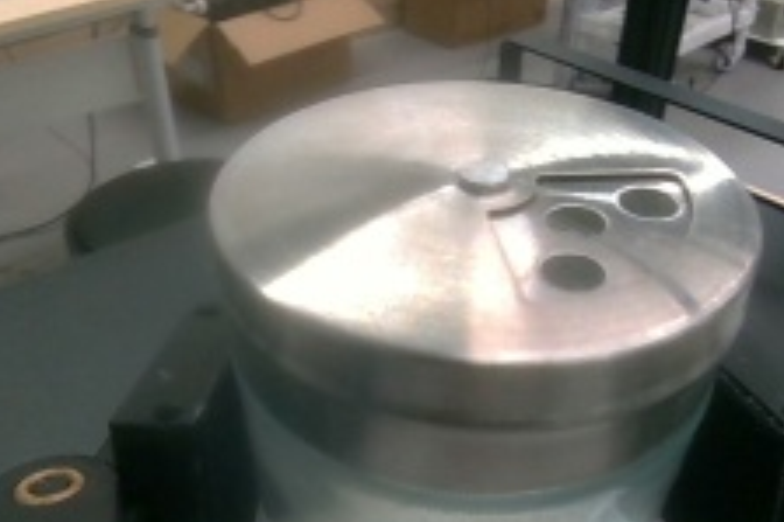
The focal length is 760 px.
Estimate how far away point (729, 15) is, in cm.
258.4
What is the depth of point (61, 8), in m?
1.115
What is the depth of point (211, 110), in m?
2.256
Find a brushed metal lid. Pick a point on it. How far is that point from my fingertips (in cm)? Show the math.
Where the fingertips would meet: at (439, 373), depth ≈ 11.4 cm
Brushed metal lid: at (491, 239), depth ≈ 5.5 cm
Ahead = object depth - fingertip depth = 5.5 - 11.4 = -5.9 cm
Right of the fingertips ≈ -0.1 cm
Down from the fingertips ≈ -1.3 cm
Total distance = √(ahead² + right² + down²) = √((-5.9)² + (-0.1)² + (-1.3)²) = 6.0 cm
